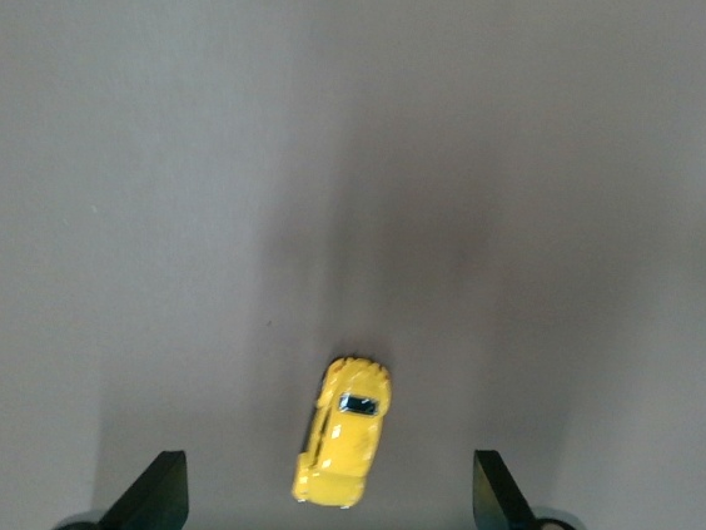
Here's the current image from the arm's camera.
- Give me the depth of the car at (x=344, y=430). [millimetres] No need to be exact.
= 306
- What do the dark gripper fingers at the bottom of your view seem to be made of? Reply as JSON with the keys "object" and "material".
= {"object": "gripper fingers", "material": "probably black plastic or rubber"}
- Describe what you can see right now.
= I'm looking down at a plain grey surface with soft shadows across it. A small yellow toy car sits between my two dark gripper fingers, which show at the bottom left and bottom right. The rest of the surface looks clear.
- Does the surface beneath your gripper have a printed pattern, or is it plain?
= Plain grey with soft shadows
